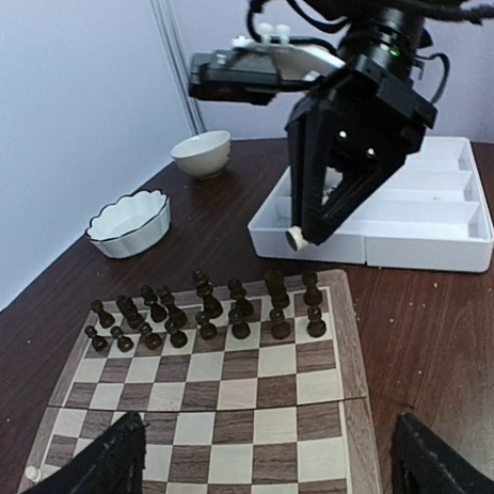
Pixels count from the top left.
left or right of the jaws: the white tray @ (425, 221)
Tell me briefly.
Right, no doubt.

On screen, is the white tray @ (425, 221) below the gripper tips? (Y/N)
N.

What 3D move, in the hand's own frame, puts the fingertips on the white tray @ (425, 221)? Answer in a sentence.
Move 7.3 inches to the right, 1.9 inches down and 12.5 inches forward.

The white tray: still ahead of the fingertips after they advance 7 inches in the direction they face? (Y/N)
Y

